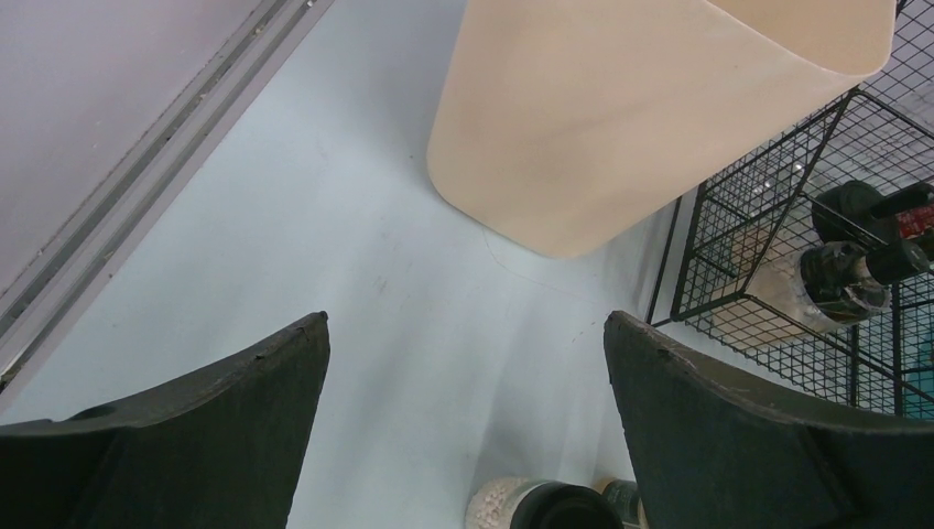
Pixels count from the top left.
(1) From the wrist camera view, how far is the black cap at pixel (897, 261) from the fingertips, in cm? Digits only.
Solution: 32.4
